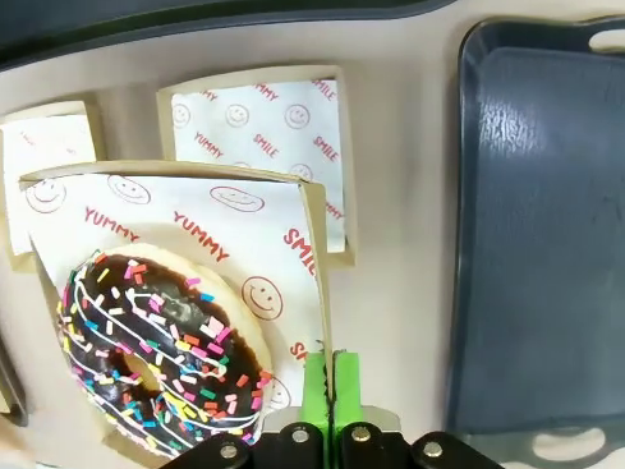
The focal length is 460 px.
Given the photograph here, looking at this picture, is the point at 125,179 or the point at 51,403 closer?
the point at 125,179

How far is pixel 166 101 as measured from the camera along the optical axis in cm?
33.7

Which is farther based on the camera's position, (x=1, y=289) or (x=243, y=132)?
(x=1, y=289)

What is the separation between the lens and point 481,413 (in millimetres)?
399

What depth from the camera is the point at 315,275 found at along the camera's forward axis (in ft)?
0.462

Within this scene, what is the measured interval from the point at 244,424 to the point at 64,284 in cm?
8.5

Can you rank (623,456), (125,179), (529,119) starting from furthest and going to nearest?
(623,456) > (529,119) > (125,179)

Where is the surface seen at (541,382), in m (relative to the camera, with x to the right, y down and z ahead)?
(0.213, 0.136, 0.379)

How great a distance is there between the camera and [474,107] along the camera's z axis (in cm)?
30.2

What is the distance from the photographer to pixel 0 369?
43.9 cm

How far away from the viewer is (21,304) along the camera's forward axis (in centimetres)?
43.1

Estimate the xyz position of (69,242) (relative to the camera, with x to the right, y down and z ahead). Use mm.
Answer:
(-87, 2, 151)

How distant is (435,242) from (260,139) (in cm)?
15.4

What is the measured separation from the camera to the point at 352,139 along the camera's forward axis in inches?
13.04

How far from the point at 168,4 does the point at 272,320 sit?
272mm

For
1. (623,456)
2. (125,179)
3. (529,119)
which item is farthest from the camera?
(623,456)

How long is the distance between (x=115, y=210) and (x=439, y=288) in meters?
0.283

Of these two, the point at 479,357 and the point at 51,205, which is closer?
the point at 51,205

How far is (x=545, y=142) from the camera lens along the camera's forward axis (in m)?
0.306

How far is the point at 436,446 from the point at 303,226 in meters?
0.071

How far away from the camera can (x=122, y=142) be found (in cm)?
35.3

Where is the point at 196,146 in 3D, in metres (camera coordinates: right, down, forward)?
(-0.090, -0.069, 0.347)

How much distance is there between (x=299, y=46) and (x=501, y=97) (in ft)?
0.483
